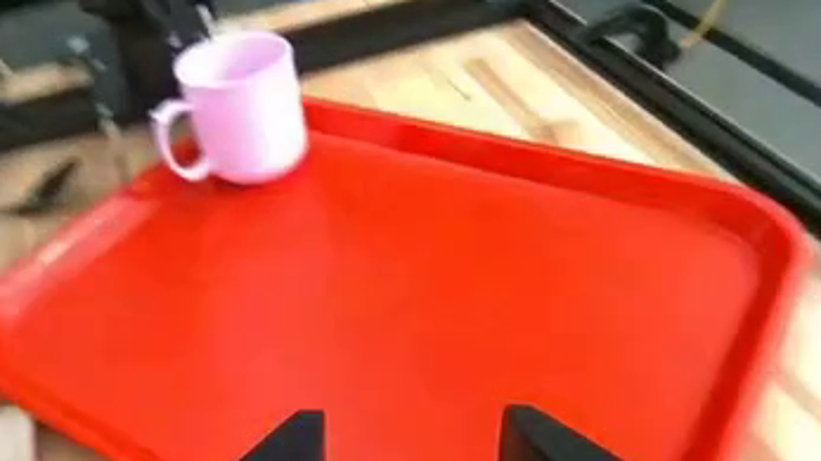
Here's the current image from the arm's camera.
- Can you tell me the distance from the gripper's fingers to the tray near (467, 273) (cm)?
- The separation between the fingertips and the tray near (467, 273) measures 38.7 cm.
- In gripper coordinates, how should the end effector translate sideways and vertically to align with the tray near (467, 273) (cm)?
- The in-plane displacement from the gripper axis to the tray near (467, 273) amounts to 7.2 cm to the right and 9.5 cm down.
